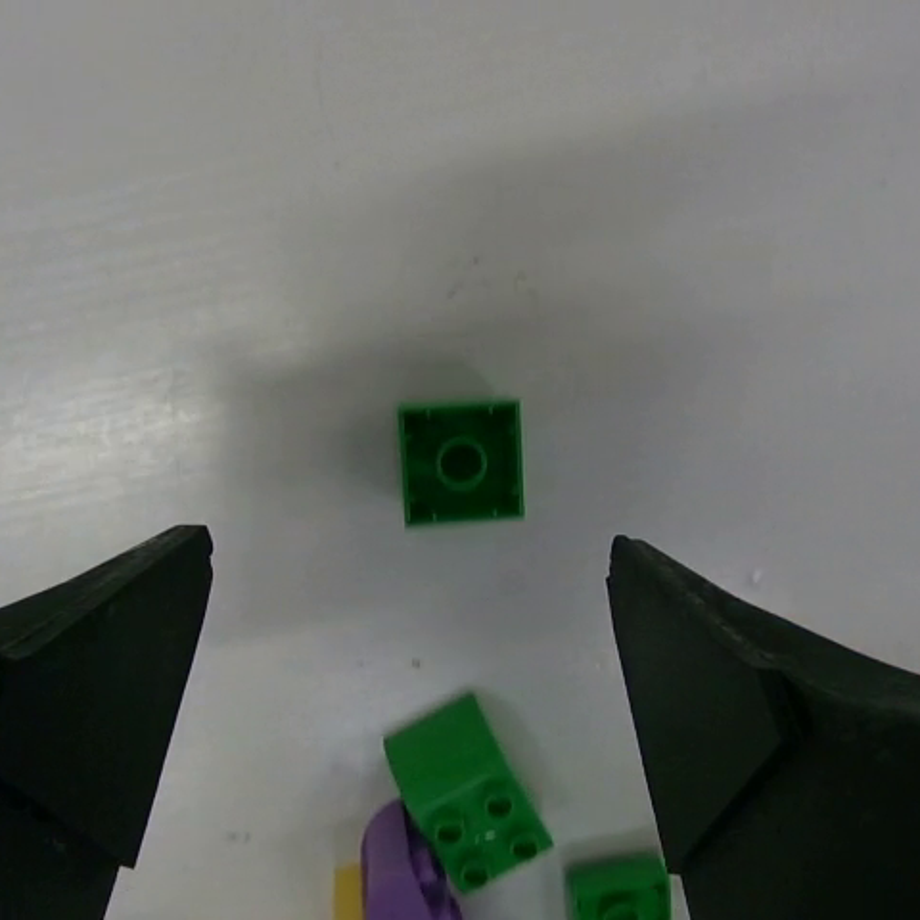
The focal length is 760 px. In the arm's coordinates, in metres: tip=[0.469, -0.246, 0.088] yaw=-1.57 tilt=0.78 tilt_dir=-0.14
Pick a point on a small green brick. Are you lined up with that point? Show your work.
Small green brick: pixel (462, 794)
Spot straight below the gripper: (384, 498)
Error right in the image ≈ 0.020 m
Error up in the image ≈ -0.082 m
Image right, in the arm's axes = (cos(yaw), sin(yaw)) = (cos(-1.57), sin(-1.57)) = (0.001, -1.000)
Image up, in the arm's axes = (-sin(yaw), cos(yaw)) = (1.000, 0.001)
Move = error right · image right + error up · image up = 0.020 · (0.001, -1.000) + (-0.082) · (1.000, 0.001) = (-0.082, -0.020) m
Target = tip + move = (0.469, -0.246) + (-0.082, -0.020) = (0.387, -0.266) m
Distance to move = √((-0.082)² + (-0.020)²) = 0.084 m
Lined up (within 0.02 m)? 0.084 ≥ 0.02, so no
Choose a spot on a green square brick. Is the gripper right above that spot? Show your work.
Green square brick: pixel (462, 470)
Spot straight below the gripper: (384, 498)
Error right in the image ≈ 0.019 m
Error up in the image ≈ 0.011 m
Image right, in the arm's axes = (cos(yaw), sin(yaw)) = (cos(-1.57), sin(-1.57)) = (0.001, -1.000)
Image up, in the arm's axes = (-sin(yaw), cos(yaw)) = (1.000, 0.001)
Move = error right · image right + error up · image up = 0.019 · (0.001, -1.000) + 0.011 · (1.000, 0.001) = (0.011, -0.019) m
Target = tip + move = (0.469, -0.246) + (0.011, -0.019) = (0.480, -0.265) m
Distance to move = √(0.011² + (-0.019)²) = 0.022 m
Lined up (within 0.02 m)? 0.022 ≥ 0.02, so no
